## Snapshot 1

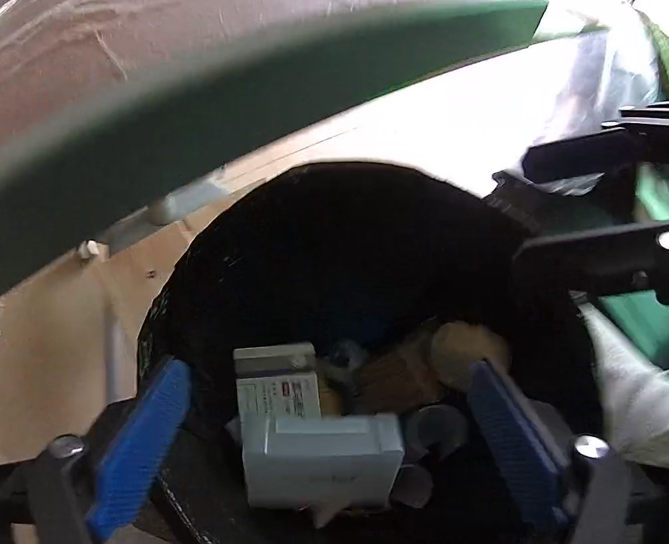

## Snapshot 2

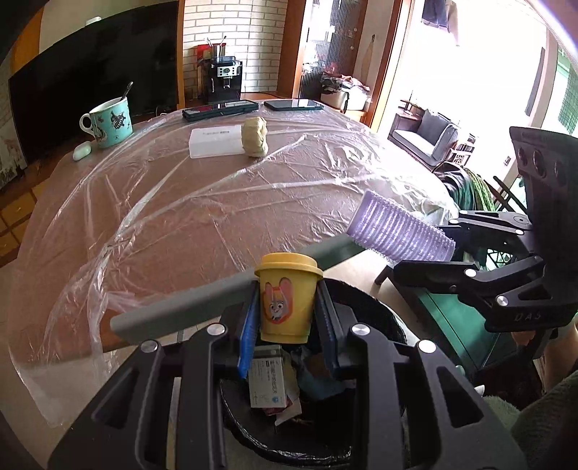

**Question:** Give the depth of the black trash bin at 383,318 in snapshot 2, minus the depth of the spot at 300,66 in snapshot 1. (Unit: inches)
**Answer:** 7 in

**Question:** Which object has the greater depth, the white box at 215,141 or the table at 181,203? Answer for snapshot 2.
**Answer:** the white box

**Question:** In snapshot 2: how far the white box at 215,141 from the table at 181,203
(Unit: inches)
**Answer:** 4 in

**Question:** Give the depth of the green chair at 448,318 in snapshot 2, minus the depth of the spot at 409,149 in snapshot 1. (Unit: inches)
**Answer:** -15 in

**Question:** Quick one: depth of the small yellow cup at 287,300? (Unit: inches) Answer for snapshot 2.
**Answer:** 4 in

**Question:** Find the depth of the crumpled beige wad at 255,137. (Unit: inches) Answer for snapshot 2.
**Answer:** 10 in

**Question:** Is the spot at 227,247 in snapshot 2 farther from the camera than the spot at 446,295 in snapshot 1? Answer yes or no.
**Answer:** no

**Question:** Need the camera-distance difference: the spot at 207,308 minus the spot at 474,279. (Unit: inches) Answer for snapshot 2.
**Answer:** 2 in

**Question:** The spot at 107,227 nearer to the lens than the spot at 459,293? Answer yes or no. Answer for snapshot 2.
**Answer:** no

